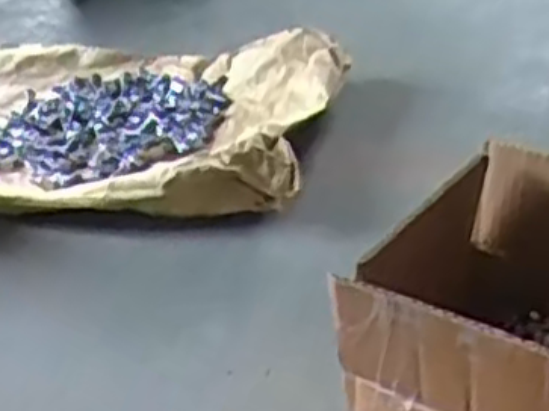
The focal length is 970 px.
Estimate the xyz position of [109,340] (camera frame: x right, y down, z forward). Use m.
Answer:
(-0.178, 0.146, 1.040)

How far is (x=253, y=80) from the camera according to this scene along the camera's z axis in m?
1.528

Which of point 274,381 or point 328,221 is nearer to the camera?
point 274,381

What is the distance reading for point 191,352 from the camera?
1040 millimetres

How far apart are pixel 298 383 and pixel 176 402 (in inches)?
4.95

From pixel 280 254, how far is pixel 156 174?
18.8 cm

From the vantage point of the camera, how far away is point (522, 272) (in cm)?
89.4

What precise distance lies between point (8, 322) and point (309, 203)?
0.407 meters

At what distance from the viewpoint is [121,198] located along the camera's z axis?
1.249 m

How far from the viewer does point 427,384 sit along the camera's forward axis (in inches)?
28.18

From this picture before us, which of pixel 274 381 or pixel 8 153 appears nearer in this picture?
pixel 274 381

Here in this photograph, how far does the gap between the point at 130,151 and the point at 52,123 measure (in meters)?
0.190

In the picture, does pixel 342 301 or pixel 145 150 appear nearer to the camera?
pixel 342 301

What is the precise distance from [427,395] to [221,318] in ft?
1.458

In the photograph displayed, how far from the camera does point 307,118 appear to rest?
1.334 metres

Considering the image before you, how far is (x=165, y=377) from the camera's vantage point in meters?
0.997

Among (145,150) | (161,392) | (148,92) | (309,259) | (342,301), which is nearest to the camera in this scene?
(342,301)

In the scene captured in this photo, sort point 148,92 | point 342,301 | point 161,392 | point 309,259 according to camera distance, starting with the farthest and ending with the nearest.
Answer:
point 148,92 > point 309,259 > point 161,392 > point 342,301

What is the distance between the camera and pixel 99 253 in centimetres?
124.6

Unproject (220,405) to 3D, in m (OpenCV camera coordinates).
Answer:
(-0.055, 0.201, 0.974)

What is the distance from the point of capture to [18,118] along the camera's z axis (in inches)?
59.94

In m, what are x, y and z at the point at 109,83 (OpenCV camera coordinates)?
(-0.269, -0.199, 1.565)

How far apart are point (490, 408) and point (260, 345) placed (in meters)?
0.430
